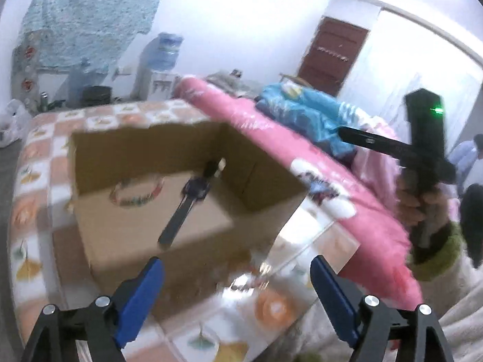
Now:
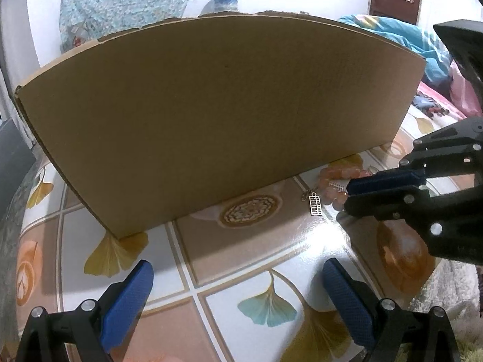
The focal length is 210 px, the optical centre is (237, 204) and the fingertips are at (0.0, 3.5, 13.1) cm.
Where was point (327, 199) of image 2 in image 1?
[226, 285]
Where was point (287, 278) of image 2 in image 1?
[209, 328]
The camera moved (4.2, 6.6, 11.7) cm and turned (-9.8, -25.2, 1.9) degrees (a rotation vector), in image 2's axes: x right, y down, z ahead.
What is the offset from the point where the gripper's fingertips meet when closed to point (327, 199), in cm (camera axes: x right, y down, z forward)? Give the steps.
Same point in image 1: (226, 285)
Lens distortion: too large to triangulate
Depth by eye ≈ 14.6 cm
Right of the camera ≈ 6.6 cm
Down from the camera ≈ -0.3 cm
From the fingertips = (right, down, depth) - fingertips = (6.6, -0.3, 14.6) - (0.0, 3.5, 13.1) = (6.6, -3.8, 1.5) cm
Would the fingertips close on that exact spot? no
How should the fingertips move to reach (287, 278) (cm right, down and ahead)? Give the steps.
Same point in image 1: (209, 328)
Lens distortion: too large to triangulate
Depth by eye ≈ 11.4 cm
Right of the camera ≈ 2.9 cm
Down from the camera ≈ 4.3 cm
From the fingertips = (right, down, depth) - fingertips = (2.9, 4.3, 11.4) - (0.0, 3.5, 13.1) = (2.9, 0.8, -1.7) cm
Would the fingertips close on that exact spot? maybe
